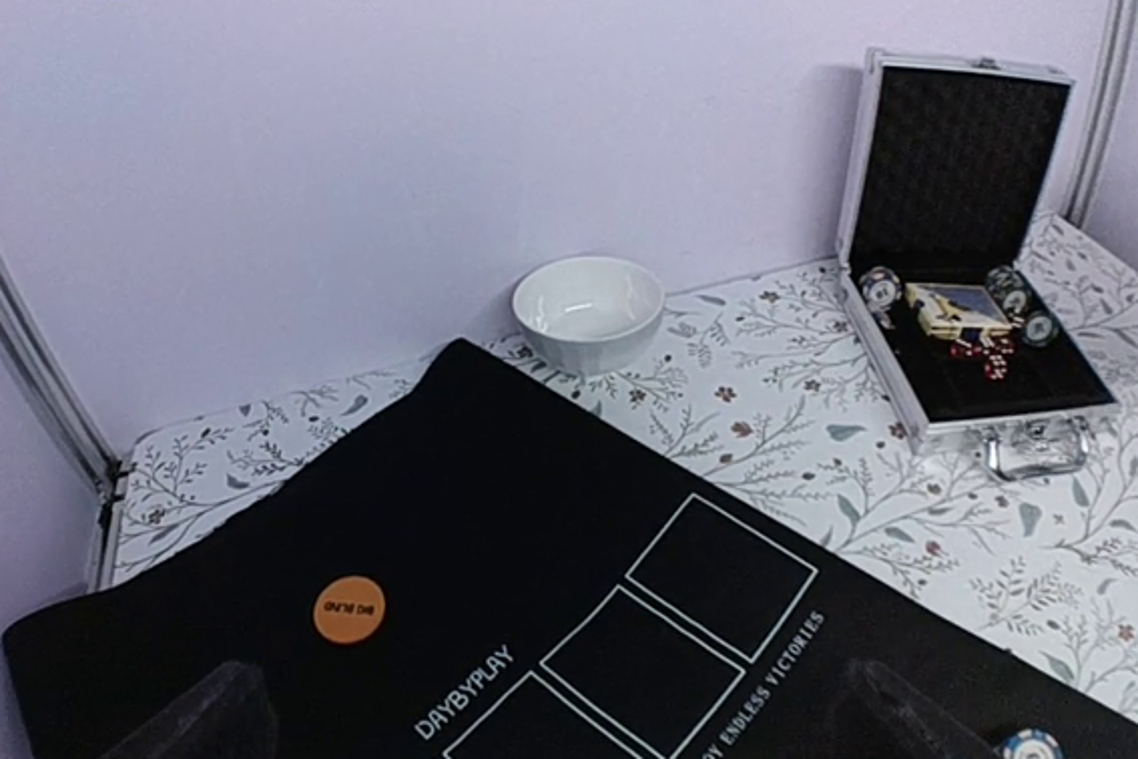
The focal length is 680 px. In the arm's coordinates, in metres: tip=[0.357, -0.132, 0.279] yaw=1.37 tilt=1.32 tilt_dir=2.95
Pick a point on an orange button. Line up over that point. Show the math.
Orange button: at (348, 605)
Spot straight below the gripper: below the image
Error right in the image ≈ -0.147 m
Error up in the image ≈ 0.175 m
Image right, in the arm's axes = (cos(yaw), sin(yaw)) = (cos(1.37), sin(1.37)) = (0.199, 0.980)
Image up, in the arm's axes = (-sin(yaw), cos(yaw)) = (-0.980, 0.199)
Move = error right × image right + error up × image up = -0.147 × (0.199, 0.980) + 0.175 × (-0.980, 0.199) = (-0.201, -0.109) m
New position = tip + move = (0.357, -0.132) + (-0.201, -0.109) = (0.156, -0.241) m
Distance to move = √((-0.201)² + (-0.109)²) = 0.229 m
Already lined up (within 0.02 m)? 0.229 ≥ 0.02, so no
